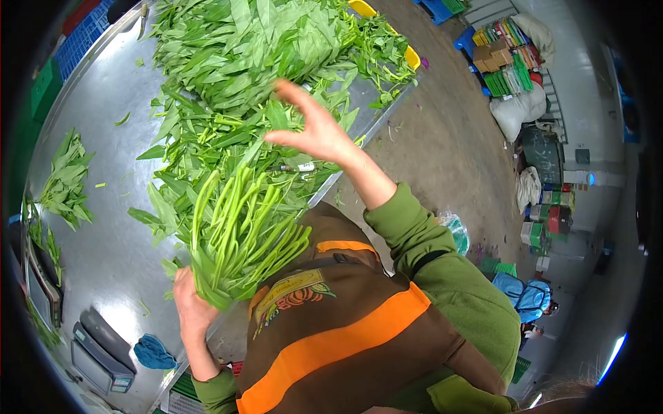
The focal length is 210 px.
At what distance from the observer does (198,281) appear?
0.812 ft

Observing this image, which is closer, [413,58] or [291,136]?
[291,136]

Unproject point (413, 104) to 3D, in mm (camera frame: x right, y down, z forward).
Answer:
(756, -875, 1673)

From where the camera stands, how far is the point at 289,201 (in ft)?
1.786

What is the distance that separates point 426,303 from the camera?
175mm

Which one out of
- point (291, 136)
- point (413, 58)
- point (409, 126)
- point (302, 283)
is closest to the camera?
point (302, 283)

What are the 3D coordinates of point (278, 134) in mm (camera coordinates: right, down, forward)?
(-75, -95, 292)

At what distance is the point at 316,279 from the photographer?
24.5 cm

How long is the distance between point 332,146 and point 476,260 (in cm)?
287.4

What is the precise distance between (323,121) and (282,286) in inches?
9.03

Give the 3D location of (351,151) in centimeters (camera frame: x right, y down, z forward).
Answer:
(3.0, -6.9, 29.4)

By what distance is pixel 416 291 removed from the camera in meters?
0.194

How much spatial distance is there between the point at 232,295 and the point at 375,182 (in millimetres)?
282

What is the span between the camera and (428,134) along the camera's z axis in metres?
1.755

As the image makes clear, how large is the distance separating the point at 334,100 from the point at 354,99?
3.31 inches

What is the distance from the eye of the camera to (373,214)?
0.351 metres

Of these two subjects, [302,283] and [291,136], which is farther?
[291,136]

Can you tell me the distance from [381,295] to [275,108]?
1.557 feet

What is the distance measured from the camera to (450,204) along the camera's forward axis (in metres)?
1.909

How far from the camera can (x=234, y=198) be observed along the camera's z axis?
0.272m

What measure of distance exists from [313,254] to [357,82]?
22.29 inches

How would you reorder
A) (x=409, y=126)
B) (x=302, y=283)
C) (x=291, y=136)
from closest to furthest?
1. (x=302, y=283)
2. (x=291, y=136)
3. (x=409, y=126)
